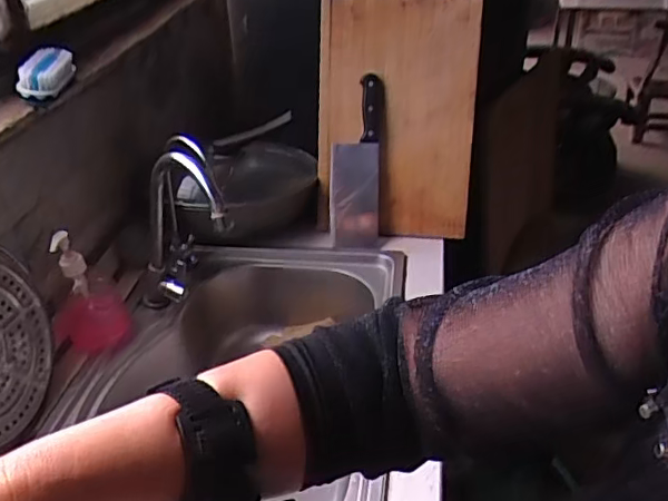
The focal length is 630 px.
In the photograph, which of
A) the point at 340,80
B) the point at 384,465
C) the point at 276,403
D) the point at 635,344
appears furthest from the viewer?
the point at 340,80

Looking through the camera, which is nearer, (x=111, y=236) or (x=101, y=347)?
(x=101, y=347)

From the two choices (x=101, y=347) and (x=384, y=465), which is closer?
(x=384, y=465)

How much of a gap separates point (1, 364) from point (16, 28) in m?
0.470

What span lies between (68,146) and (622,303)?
2.885 feet

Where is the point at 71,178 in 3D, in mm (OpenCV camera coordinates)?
(-406, -111, 971)

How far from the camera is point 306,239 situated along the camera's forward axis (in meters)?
1.133

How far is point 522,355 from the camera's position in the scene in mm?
295

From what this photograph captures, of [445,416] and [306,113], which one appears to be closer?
[445,416]

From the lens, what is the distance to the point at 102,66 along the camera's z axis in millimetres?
1089

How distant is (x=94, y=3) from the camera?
3.665 feet

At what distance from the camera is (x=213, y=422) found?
31.1 centimetres

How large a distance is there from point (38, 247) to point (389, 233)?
565mm

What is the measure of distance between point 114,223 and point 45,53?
313 mm

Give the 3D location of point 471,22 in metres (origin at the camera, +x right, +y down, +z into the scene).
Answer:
(0.225, -0.373, 1.027)

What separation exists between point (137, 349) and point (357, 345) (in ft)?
2.060

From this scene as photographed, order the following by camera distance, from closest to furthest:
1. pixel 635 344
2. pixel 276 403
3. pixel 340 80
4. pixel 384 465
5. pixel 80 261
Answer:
pixel 635 344, pixel 276 403, pixel 384 465, pixel 80 261, pixel 340 80

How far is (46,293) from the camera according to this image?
0.900 metres

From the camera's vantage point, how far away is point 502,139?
4.293ft

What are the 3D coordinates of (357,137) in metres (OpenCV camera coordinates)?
(0.043, -0.204, 1.129)

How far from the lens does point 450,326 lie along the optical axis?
0.332 m

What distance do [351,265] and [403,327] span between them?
2.345 feet

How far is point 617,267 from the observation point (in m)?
0.266
